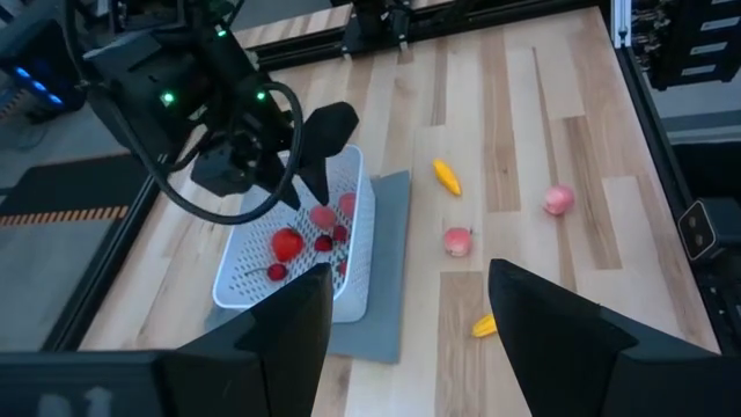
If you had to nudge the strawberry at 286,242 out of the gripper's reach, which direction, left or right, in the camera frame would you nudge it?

left

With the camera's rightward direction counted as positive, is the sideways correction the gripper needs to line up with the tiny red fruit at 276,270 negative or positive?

negative

